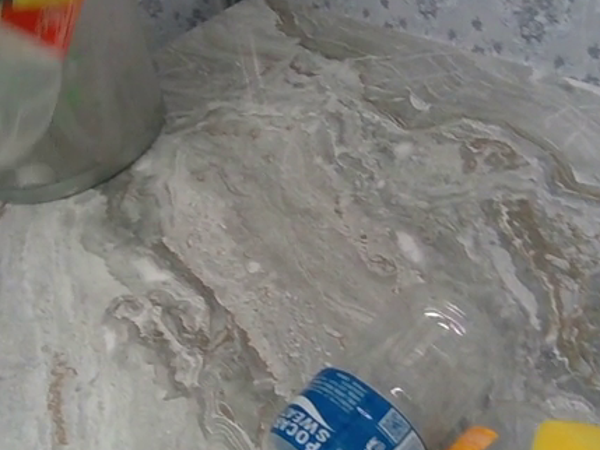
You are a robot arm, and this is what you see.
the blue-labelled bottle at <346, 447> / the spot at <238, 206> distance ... 25 cm.
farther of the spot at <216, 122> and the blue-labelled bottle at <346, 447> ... The spot at <216, 122>.
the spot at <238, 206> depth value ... 46 cm.
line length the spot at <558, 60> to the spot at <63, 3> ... 49 cm.
